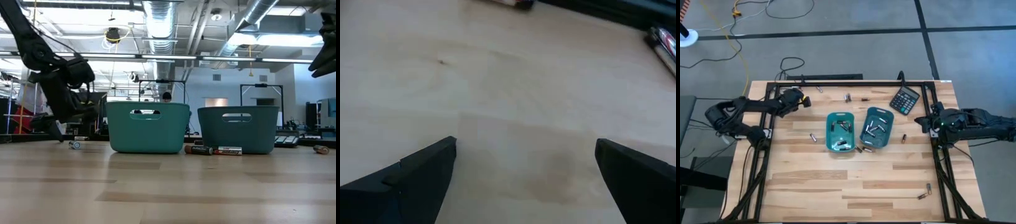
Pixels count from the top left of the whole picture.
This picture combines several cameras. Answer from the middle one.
pre-approach TCP alignment for the battery at (x=675, y=53):
11.4 cm to the right, 4.7 cm up
forward fingertip travel left to the battery at (x=675, y=53):
5.9 cm
